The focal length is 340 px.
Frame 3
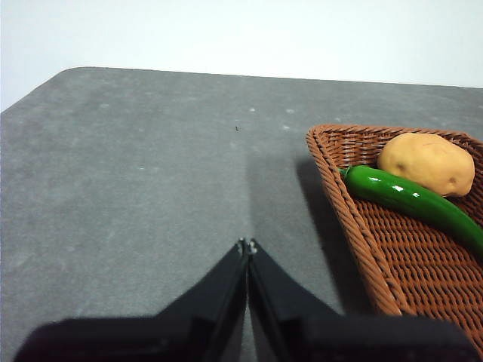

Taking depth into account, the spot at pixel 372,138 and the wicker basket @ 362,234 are 18.8 cm apart.
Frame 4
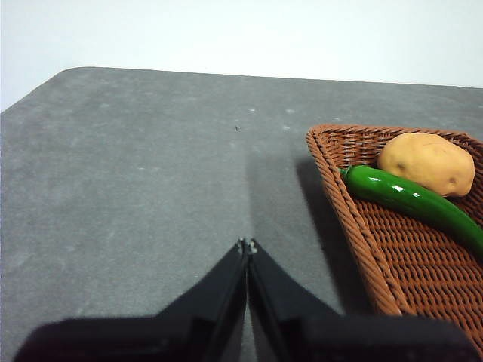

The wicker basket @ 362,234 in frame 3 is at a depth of 22.9 cm.
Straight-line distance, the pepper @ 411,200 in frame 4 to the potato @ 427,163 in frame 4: 4.0 cm.
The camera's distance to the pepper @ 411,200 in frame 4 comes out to 31.8 cm.
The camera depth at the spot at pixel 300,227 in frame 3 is 32.6 cm.
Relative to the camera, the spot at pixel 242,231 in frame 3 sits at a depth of 31.6 cm.
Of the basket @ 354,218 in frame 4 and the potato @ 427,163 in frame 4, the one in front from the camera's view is the basket.
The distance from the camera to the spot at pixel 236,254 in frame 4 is 11.5 cm.
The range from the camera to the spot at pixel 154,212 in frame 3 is 32.8 cm.
